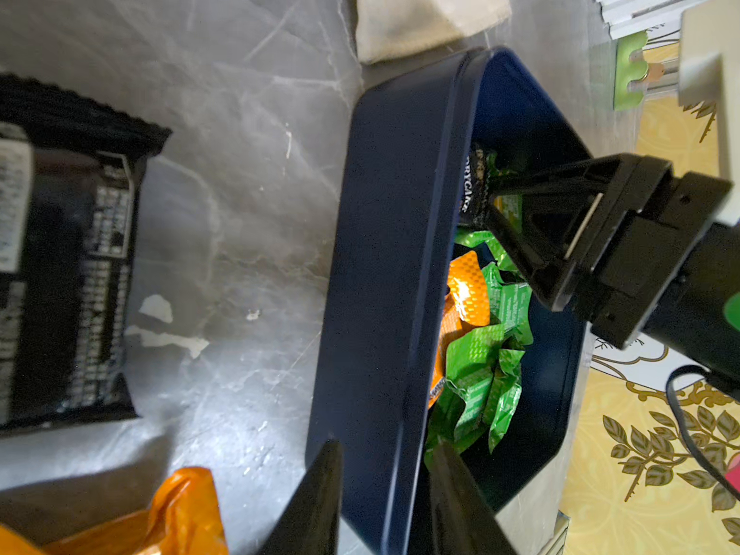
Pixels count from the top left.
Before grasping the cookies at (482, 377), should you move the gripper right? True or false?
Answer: True
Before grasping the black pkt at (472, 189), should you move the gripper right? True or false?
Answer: True
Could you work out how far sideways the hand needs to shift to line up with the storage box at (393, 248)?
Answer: 0.4 centimetres to the right
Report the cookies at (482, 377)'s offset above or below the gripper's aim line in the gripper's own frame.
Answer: 5.1 centimetres down
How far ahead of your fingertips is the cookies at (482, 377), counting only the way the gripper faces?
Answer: 8.7 centimetres
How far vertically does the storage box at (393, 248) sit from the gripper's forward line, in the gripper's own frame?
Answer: 4.5 centimetres up
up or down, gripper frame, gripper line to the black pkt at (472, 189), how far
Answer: 5.0 centimetres up
